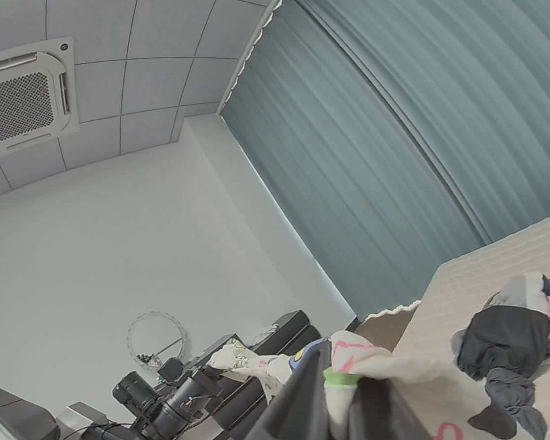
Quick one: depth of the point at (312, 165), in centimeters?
222.4 centimeters.
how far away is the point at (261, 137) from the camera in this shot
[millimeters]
2586 millimeters.
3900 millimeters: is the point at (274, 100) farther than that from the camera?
Nope.
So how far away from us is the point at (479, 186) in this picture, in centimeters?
124.1 centimeters.
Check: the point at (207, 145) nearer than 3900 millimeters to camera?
Yep.
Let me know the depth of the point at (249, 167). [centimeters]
282.4 centimeters.
